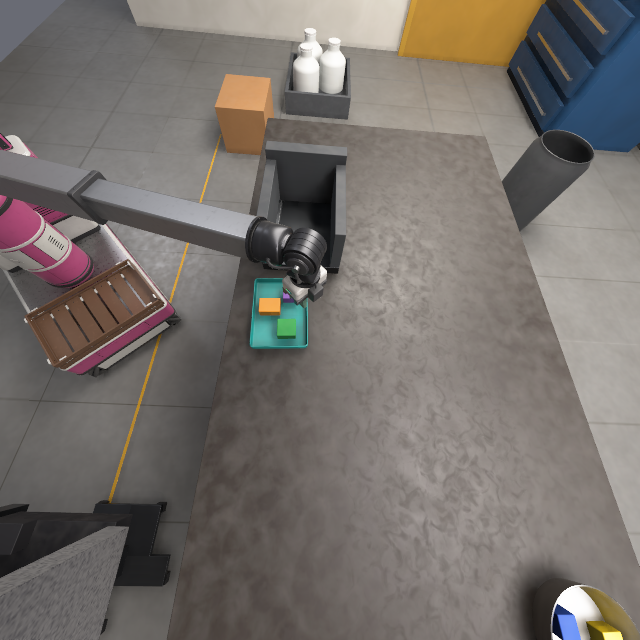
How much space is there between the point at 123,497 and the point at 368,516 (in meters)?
1.268

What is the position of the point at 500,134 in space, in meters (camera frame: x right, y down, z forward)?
(1.790, -1.840, 2.552)

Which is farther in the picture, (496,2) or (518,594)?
(496,2)

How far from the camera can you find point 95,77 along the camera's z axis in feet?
8.313

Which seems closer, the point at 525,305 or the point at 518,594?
the point at 518,594

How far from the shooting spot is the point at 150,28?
2.985 m

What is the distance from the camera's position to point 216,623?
497mm

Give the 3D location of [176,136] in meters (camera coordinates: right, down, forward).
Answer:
(-1.257, -1.607, 2.253)

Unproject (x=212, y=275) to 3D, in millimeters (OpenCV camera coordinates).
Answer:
(-716, -296, 1714)

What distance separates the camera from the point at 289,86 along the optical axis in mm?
2394

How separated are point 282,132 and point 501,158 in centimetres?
236.4

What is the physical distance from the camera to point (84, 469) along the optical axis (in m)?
1.241

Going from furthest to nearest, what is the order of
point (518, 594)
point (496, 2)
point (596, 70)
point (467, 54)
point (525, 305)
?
point (467, 54)
point (496, 2)
point (596, 70)
point (525, 305)
point (518, 594)

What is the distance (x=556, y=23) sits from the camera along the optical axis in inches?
93.99

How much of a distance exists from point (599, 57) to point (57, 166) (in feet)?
11.931

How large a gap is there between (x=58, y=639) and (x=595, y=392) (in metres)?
2.433

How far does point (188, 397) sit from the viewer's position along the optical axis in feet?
4.592

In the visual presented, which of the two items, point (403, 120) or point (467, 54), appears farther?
point (467, 54)

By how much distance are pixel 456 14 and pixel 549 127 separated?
162.7 centimetres

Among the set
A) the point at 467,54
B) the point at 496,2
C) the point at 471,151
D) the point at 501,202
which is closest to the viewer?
the point at 501,202

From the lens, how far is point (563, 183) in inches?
63.16

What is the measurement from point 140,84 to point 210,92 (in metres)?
0.685

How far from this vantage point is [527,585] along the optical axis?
0.548 meters
